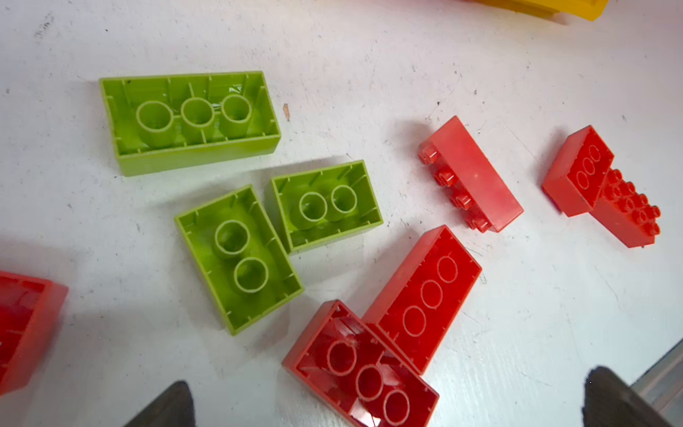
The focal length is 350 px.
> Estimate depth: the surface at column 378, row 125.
21.1 cm.
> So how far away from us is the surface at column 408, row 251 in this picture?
19.7 cm or so.
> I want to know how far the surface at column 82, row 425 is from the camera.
The depth is 13.1 cm.
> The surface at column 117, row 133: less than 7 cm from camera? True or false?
False.
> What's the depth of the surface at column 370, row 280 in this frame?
Somewhere near 18.4 cm.
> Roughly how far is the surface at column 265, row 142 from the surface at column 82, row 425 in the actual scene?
The distance is about 11.8 cm.
